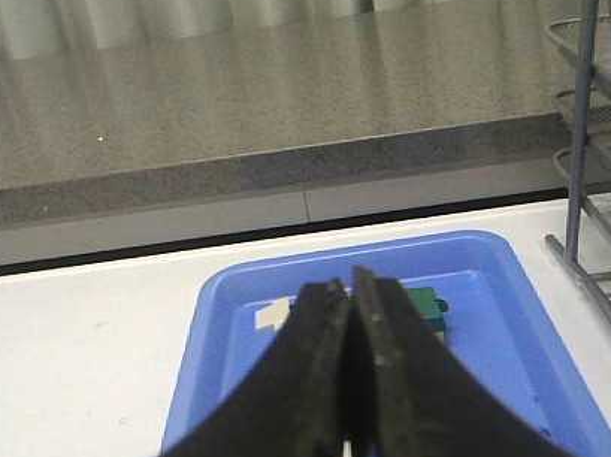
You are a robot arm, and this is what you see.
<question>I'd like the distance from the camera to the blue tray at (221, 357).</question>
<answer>579 mm</answer>
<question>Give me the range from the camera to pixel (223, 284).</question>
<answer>637 mm</answer>
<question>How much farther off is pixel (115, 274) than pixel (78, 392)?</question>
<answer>151 mm</answer>
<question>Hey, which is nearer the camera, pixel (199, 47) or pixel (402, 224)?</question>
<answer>pixel (402, 224)</answer>
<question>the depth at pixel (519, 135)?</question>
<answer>705 mm</answer>
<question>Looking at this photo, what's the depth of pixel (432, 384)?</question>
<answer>86 mm</answer>
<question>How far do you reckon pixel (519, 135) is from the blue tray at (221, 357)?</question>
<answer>355 mm</answer>
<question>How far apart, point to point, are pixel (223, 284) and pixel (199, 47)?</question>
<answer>614 mm</answer>
